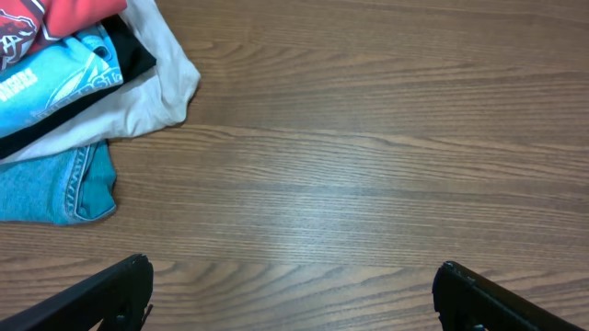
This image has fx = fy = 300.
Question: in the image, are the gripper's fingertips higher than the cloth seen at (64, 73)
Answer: no

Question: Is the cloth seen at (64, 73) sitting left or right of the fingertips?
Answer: left

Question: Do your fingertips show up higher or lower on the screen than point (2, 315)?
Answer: higher

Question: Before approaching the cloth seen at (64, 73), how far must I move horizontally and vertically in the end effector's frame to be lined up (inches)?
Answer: 7.8 inches left / 1.3 inches up

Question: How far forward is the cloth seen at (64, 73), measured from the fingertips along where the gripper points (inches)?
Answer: 7.6 inches

